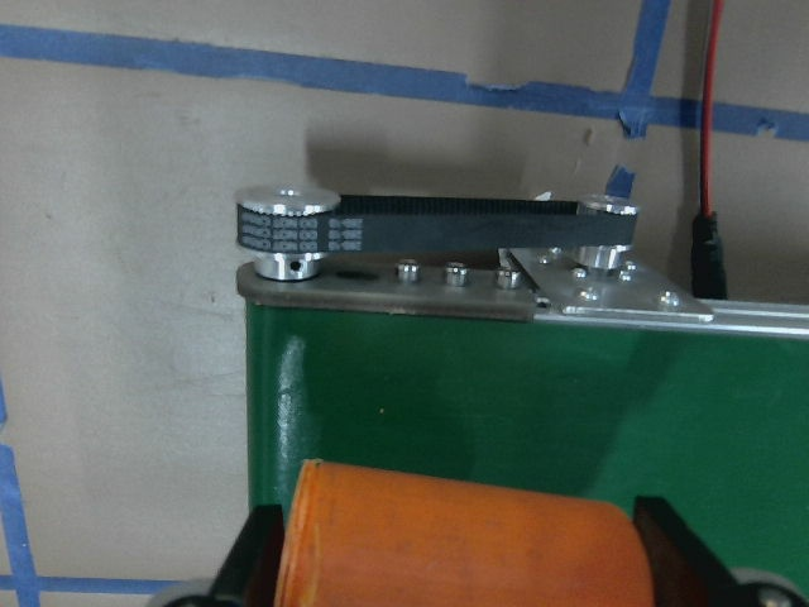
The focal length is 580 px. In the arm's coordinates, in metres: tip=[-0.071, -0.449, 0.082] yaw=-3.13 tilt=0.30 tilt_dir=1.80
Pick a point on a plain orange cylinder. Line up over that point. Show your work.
Plain orange cylinder: at (377, 538)
Where the gripper would land: (444, 468)
Offset right in the image ≈ -0.021 m
Offset up in the image ≈ 0.020 m (as if seen from straight overhead; perspective puts the point's pixel below the landing spot)
Image right, in the arm's axes = (cos(yaw), sin(yaw)) = (cos(-3.13), sin(-3.13)) = (-1.000, -0.012)
Image up, in the arm's axes = (-sin(yaw), cos(yaw)) = (0.012, -1.000)
Move = offset right · image right + offset up · image up = -0.021 · (-1.000, -0.012) + 0.020 · (0.012, -1.000) = (0.021, -0.020) m
New position = tip + move = (-0.071, -0.449) + (0.021, -0.020) = (-0.050, -0.469) m
Length of the move = √(0.021² + (-0.020)²) = 0.029 m
Lined up before the move (within 0.02 m)? 0.029 ≥ 0.02, so no
